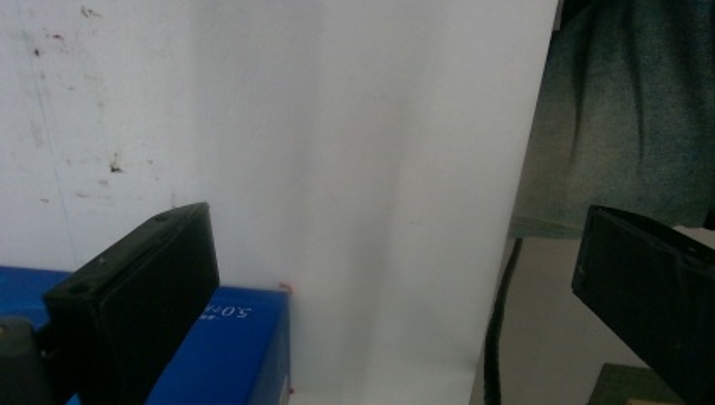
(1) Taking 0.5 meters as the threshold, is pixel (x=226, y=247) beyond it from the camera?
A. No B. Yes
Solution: A
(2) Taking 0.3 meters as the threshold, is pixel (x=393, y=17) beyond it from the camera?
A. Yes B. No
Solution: B
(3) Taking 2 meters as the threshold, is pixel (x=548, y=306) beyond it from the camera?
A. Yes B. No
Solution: B
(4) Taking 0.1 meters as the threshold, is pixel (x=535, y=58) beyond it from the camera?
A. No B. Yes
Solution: B
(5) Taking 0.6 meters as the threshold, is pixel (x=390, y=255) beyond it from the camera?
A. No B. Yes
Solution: A
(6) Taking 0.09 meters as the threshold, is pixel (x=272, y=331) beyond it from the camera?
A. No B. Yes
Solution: B
